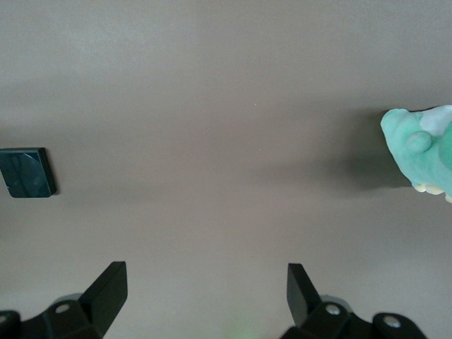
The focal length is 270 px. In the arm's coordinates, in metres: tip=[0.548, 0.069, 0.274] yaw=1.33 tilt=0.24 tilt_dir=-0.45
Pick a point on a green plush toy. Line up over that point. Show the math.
Green plush toy: pixel (418, 137)
Going straight down, the gripper lands at: (227, 146)
Offset right in the picture ≈ 0.229 m
Offset up in the picture ≈ 0.038 m
Picture right, in the arm's axes = (cos(yaw), sin(yaw)) = (cos(1.33), sin(1.33)) = (0.238, 0.971)
Picture up, in the arm's axes = (-sin(yaw), cos(yaw)) = (-0.971, 0.238)
Move = offset right · picture right + offset up · picture up = 0.229 · (0.238, 0.971) + 0.038 · (-0.971, 0.238) = (0.018, 0.231) m
New position = tip + move = (0.548, 0.069) + (0.018, 0.231) = (0.566, 0.300) m
Distance to move = √(0.018² + 0.231²) = 0.232 m
Lined up before moving (within 0.02 m)? 0.232 ≥ 0.02, so no
